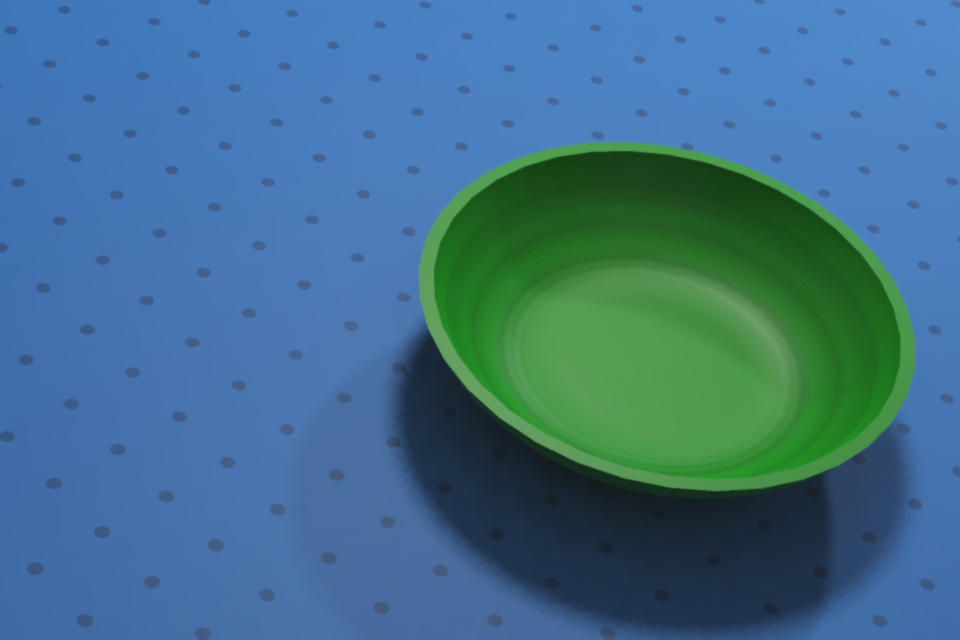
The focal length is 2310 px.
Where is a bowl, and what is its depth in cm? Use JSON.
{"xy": [666, 319], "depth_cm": 48.9}
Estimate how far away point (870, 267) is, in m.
0.48
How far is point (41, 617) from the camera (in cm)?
41.3
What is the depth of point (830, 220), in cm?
49.3
